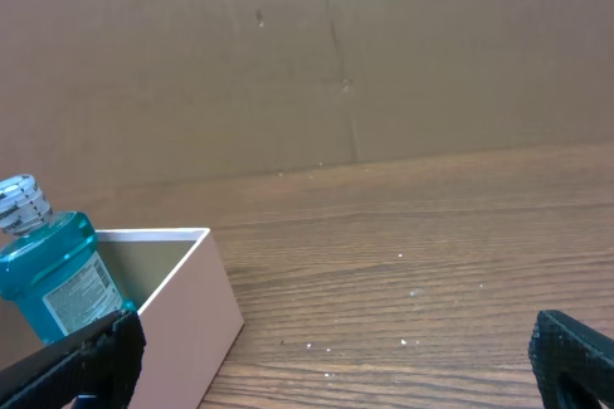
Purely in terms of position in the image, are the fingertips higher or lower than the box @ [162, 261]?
Lower.
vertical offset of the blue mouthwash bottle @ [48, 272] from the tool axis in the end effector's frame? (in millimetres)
108 mm down.
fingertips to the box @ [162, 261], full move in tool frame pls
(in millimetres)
147 mm left, 136 mm down, 220 mm forward.
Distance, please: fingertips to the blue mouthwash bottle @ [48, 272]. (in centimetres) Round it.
About 28 cm.
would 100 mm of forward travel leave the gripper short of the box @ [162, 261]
Yes.
